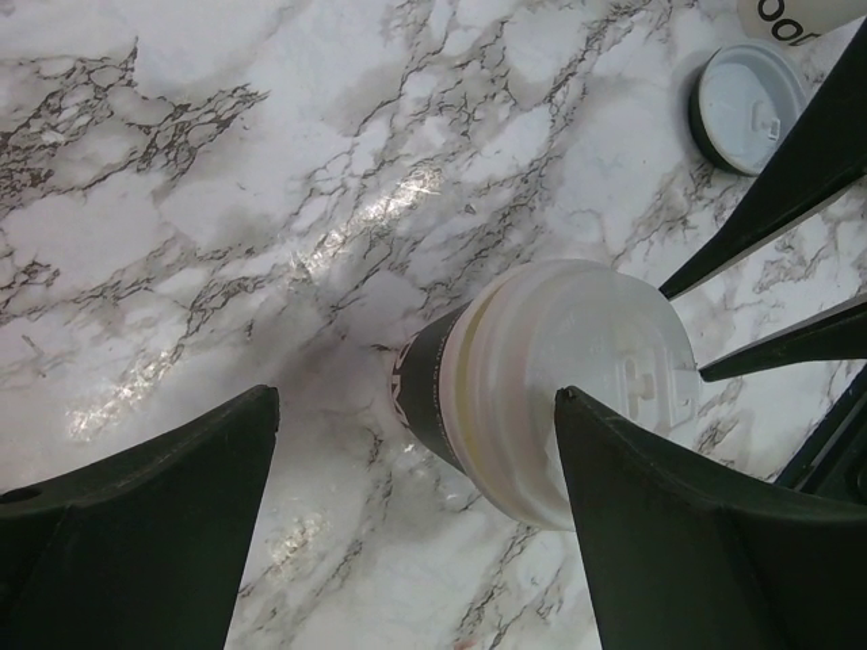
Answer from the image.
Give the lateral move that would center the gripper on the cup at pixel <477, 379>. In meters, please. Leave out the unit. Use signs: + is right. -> 0.018
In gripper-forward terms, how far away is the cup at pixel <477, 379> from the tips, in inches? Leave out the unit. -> 0.3
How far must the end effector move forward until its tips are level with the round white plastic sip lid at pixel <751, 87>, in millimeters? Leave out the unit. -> 288
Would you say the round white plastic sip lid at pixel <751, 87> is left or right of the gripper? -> right
